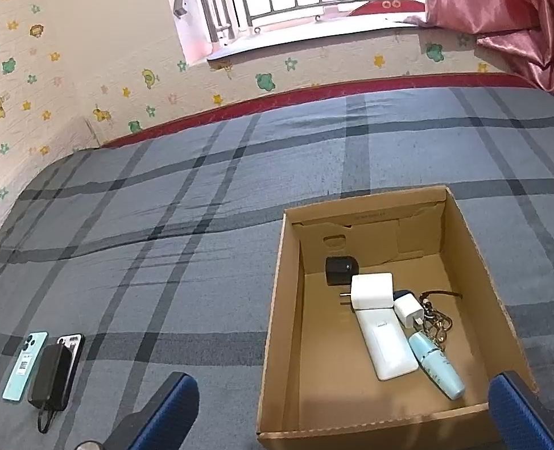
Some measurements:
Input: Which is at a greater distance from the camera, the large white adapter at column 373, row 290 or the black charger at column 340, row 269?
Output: black charger
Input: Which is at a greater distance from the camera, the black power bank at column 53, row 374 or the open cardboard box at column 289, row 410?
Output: black power bank
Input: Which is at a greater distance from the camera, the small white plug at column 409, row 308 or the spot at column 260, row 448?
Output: small white plug at column 409, row 308
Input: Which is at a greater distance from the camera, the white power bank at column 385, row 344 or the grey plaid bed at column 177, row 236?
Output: grey plaid bed
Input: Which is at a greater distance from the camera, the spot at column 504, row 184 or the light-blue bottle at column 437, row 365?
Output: spot at column 504, row 184
